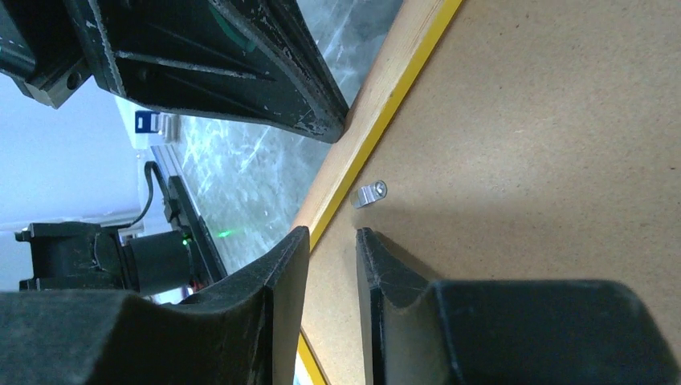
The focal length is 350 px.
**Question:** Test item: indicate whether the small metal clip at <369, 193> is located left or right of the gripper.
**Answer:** right

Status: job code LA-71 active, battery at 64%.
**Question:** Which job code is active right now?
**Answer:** The active job code is LA-71.

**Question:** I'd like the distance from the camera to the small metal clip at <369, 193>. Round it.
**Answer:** roughly 6 inches

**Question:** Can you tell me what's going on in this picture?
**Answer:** A dark gripper is open above a tan surface with a small shiny metal piece on it, and other dark mechanical equipment is visible to the left.

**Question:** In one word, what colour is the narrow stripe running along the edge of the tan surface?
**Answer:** Yellow

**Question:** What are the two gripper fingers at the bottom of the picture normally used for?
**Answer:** They are used to grasp and hold objects.

